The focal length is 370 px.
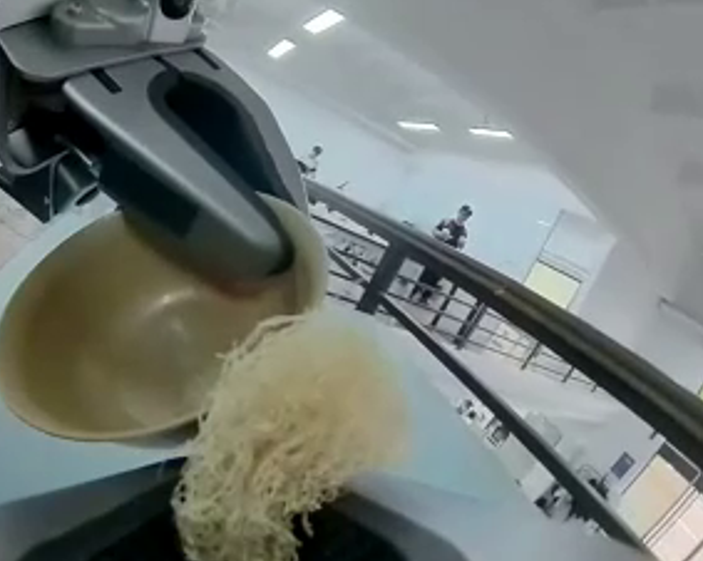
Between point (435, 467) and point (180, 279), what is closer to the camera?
point (180, 279)

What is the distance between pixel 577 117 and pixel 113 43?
14.137ft

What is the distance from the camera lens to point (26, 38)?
80mm

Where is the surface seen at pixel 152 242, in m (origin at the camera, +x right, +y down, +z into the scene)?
(-0.081, -0.016, 0.138)

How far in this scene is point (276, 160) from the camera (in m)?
0.150

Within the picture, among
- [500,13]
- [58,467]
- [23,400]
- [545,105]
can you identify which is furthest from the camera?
[545,105]

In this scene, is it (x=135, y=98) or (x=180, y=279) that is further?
(x=180, y=279)

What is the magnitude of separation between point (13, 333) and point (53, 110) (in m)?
0.090

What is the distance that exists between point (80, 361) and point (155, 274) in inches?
1.86

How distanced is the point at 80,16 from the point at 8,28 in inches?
1.02

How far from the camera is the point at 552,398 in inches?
197.98

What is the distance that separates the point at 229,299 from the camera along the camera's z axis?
146mm

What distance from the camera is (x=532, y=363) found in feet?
16.143

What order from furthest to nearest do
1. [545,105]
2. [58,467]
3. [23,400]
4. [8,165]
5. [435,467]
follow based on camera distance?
[545,105] → [435,467] → [58,467] → [8,165] → [23,400]

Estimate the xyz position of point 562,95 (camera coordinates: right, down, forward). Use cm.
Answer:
(202.9, -166.5, 322.4)

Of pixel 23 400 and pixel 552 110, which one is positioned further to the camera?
pixel 552 110

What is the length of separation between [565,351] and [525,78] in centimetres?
321.3

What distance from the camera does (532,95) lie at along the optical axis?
318.1cm

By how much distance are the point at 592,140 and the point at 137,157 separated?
461.4 centimetres

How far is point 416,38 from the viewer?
2.664 meters

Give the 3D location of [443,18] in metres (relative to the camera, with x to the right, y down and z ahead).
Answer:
(0.798, -1.988, 2.601)

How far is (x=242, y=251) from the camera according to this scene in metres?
0.128

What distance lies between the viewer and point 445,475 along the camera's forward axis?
1.727 ft
